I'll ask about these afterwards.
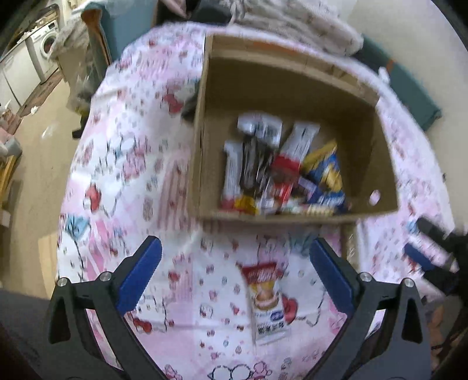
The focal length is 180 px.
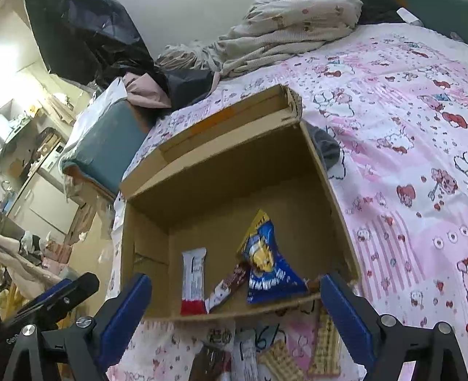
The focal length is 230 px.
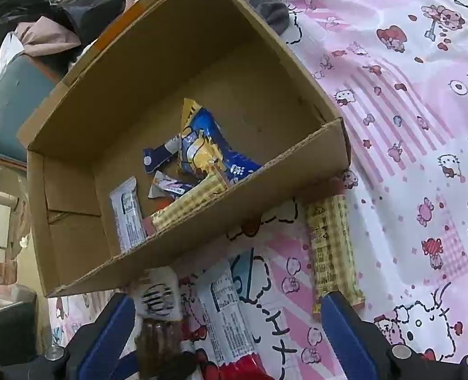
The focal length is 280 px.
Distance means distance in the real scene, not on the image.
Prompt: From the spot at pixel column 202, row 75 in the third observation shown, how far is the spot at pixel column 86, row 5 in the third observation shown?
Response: About 81.7 centimetres

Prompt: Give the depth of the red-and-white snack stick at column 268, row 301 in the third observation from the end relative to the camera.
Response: About 17.8 centimetres

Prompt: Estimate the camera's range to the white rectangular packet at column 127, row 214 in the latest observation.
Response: About 28.7 centimetres

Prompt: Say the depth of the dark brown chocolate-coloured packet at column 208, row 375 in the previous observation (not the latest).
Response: About 20.7 centimetres

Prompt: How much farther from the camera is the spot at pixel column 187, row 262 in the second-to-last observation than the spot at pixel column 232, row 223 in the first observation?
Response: 10.3 centimetres

